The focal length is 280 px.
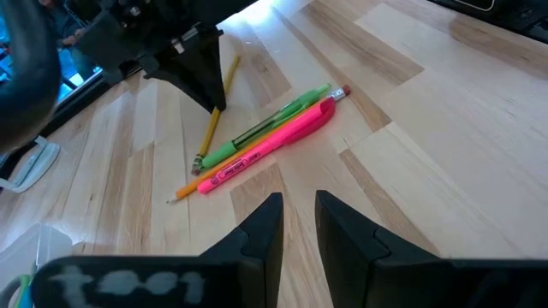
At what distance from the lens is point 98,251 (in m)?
0.272

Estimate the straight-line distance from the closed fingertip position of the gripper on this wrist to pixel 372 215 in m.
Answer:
0.072

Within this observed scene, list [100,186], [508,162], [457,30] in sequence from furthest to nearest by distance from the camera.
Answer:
[100,186], [457,30], [508,162]

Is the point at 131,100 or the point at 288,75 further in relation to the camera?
the point at 131,100

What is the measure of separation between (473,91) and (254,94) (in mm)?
194

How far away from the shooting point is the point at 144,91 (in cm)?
46.8

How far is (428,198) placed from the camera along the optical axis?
0.152 m

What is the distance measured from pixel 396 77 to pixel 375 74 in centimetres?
1.8

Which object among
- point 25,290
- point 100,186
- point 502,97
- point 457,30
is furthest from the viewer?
point 100,186

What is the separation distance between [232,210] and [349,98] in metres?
0.129

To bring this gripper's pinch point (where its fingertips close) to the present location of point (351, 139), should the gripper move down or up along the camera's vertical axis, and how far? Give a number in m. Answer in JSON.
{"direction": "up", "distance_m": 0.031}

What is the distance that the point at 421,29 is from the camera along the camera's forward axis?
23.1cm

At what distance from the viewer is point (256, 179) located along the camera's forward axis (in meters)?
0.224

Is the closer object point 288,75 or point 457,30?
point 457,30

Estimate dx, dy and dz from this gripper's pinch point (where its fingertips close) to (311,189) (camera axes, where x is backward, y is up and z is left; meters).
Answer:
(-0.083, -0.004, -0.014)

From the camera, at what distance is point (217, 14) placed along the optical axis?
24.1 cm

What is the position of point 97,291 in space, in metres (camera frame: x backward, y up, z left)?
(-0.035, -0.017, 0.023)

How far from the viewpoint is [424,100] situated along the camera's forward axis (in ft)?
0.623

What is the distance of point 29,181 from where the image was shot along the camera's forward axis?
46.9 centimetres

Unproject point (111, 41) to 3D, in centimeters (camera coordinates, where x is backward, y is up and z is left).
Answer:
(-21.8, 9.2, 13.1)

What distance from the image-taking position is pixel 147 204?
0.276 metres

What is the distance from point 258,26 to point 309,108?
230mm

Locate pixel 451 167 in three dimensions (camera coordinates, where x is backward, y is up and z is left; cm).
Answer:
(-15.6, -0.6, -9.9)

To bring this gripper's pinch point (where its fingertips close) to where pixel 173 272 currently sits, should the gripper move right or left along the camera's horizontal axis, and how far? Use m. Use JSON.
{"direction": "left", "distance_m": 0.023}

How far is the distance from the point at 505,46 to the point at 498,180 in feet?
0.338

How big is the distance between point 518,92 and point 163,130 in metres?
0.343

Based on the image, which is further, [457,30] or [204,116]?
[204,116]
